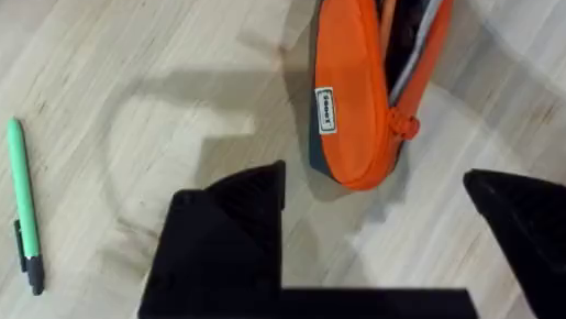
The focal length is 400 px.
The green pen seen at (22, 204) sits 32.7 centimetres from the camera.
Taking depth into account, point (363, 278) and the green pen seen at (22, 204) are 30.1 centimetres apart.
Point (39, 182) appears at a camera distance of 33.6 centimetres.
Point (15, 51) sits 32.8 centimetres from the camera.
In camera coordinates, point (499, 315) has a depth of 39.9 centimetres.
